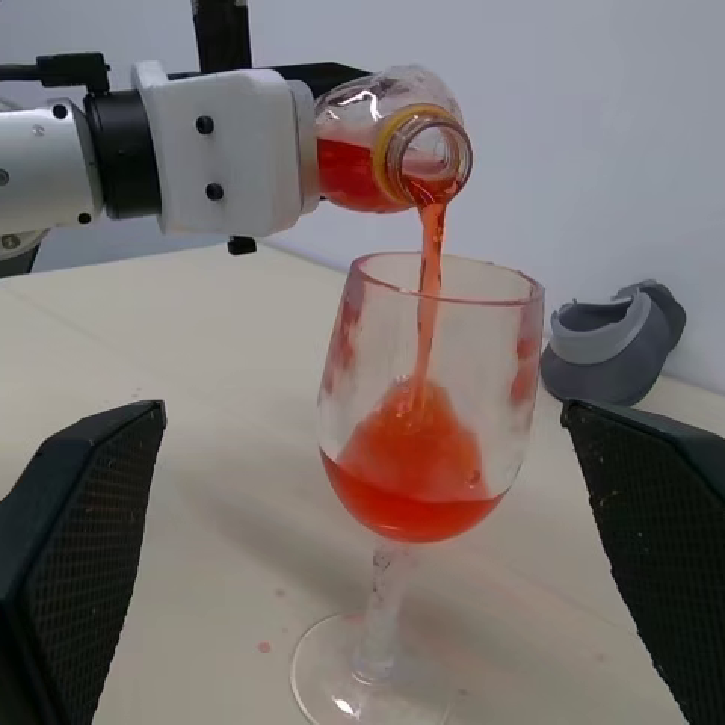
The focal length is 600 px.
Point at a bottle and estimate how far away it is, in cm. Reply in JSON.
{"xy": [394, 151], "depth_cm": 18.8}
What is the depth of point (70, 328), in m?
0.581
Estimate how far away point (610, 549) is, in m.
0.088
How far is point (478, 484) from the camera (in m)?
0.176
